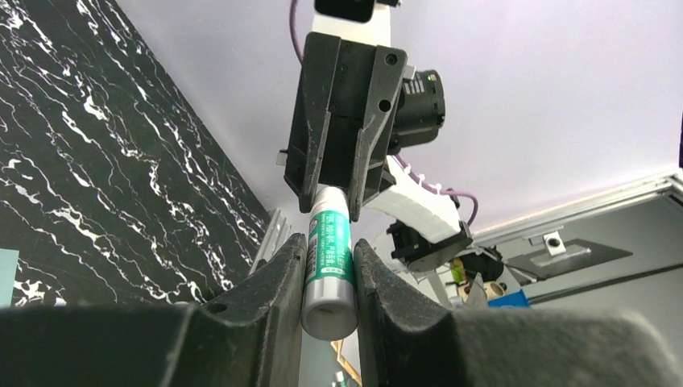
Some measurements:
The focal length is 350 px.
1. For the point at (355, 293) and the point at (39, 21), which is farther from the camera?
point at (39, 21)
2. Please tell me whether the point at (618, 33) or the point at (498, 142) is farther from the camera.
point at (498, 142)
3. Is it more than 6.1 cm from the camera to the point at (341, 305)?
Yes.
4. So how far away from us is the point at (61, 280) in this picture (cm)?
41.6
